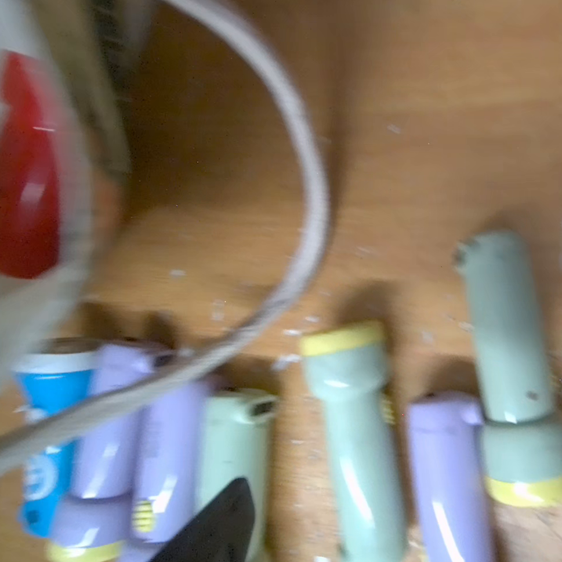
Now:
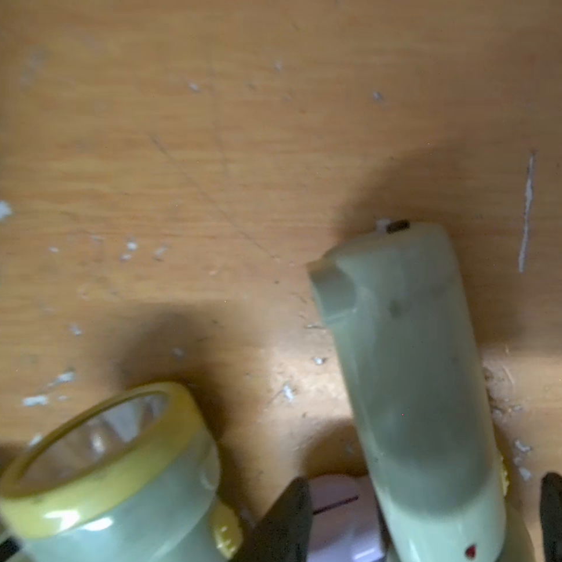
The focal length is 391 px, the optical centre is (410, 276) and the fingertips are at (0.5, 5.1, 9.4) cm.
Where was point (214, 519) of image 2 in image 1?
[384, 395]
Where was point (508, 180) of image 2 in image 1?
[554, 222]
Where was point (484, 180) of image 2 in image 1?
[541, 222]
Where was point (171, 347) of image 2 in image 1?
[369, 305]
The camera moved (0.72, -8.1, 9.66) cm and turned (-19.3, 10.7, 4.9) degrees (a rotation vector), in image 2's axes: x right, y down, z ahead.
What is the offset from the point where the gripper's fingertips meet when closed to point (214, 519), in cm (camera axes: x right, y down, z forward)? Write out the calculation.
Match in image 1: (384, 395)
Lens distortion: small
Without the rotation = (384, 395) rotated by (19.3, -10.7, -4.9) degrees = (316, 266)
Parallax in y = 266 - 519 = -253 px
Pixels from centre = 266 - 276 = -10 px
Depth = (focal length * move down - pixels from centre * move ahead) / parallax = (391 * (-8.1) - (-10) * 9.66) / (-253) = (-3167.1 - (-96.6)) / (-253) = -3070.5 / (-253) = 12.1 cm
Right of the camera ~ -6.1 cm
Down from the camera ~ 7.0 cm
Offset = (right, down, depth) - fingertips = (-6.1, 7.0, 12.1) - (0.5, 5.1, 9.4) = (-6.6, 1.9, 2.7) cm
Between the fingers? no
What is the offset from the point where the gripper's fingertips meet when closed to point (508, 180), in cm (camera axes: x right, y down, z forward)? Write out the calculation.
Match in image 1: (554, 222)
Lens distortion: small
Without the rotation = (554, 222) rotated by (19.3, -10.7, -4.9) degrees = (475, 72)
Parallax in y = 72 - 180 = -108 px
Pixels from centre = 72 - 276 = -204 px
Depth = (focal length * move down - pixels from centre * move ahead) / parallax = (391 * (-8.1) - (-204) * 9.66) / (-108) = (-3167.1 - (-1970.64)) / (-108) = -1196.46 / (-108) = 11.1 cm
Right of the camera = (x - centre x) * depth / focal length = (508 - 410) * 11.1 / 391 = 2.8 cm
Down from the camera = (y - centre y) * depth / focal length = (180 - 276) * 11.1 / 391 = -2.7 cm
Offset = (right, down, depth) - fingertips = (2.8, -2.7, 11.1) - (0.5, 5.1, 9.4) = (2.3, -7.8, 1.7) cm
Between the fingers? no
